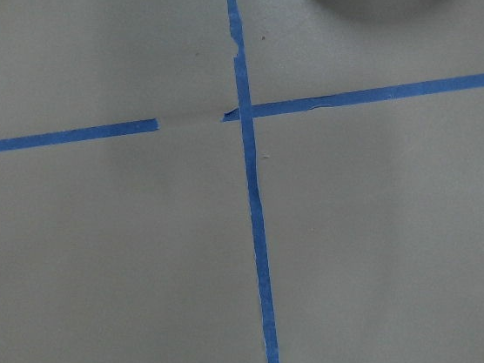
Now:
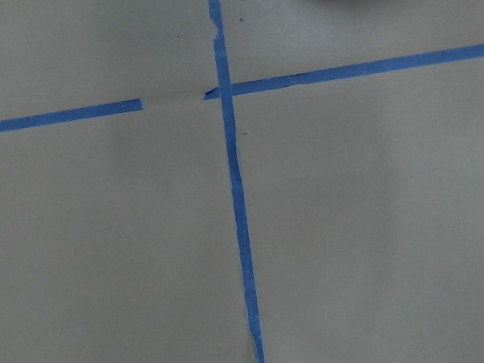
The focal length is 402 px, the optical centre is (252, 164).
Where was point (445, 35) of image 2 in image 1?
[478, 59]
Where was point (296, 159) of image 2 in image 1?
[319, 186]
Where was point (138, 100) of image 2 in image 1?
[154, 120]
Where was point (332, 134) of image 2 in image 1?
[358, 160]
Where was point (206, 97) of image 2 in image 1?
[226, 118]
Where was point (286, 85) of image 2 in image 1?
[310, 108]
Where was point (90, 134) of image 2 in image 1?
[102, 155]
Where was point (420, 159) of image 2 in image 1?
[450, 189]
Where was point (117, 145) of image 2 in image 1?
[131, 167]
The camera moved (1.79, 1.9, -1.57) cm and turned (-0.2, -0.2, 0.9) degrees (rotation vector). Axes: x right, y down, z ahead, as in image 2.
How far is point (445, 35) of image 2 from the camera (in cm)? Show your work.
Same point in image 1: (478, 59)
Lens distortion: small
Corrected for the turn = (478, 59) rotated by (0.2, 0.2, -0.9) degrees = (478, 54)
Shift in x = 478 − 445 = 33 px
Pixels from centre = 478 − 252 = 226 px
Depth = (focal length × move right − pixels from centre × move ahead) / shift = (402 × 1.79 − 226 × (-1.57)) / 33 = (719.58 − (-354.82)) / 33 = 1074.4 / 33 = 32.6 cm
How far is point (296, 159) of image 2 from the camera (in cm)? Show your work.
Same point in image 1: (319, 186)
Lens distortion: small
Corrected for the turn = (319, 186) rotated by (0.2, 0.2, -0.9) degrees = (321, 184)
Shift in x = 321 − 296 = 25 px
Pixels from centre = 321 − 252 = 69 px
Depth = (focal length × move right − pixels from centre × move ahead) / shift = (402 × 1.79 − 69 × (-1.57)) / 25 = (719.58 − (-108.33)) / 25 = 827.91 / 25 = 33.1 cm
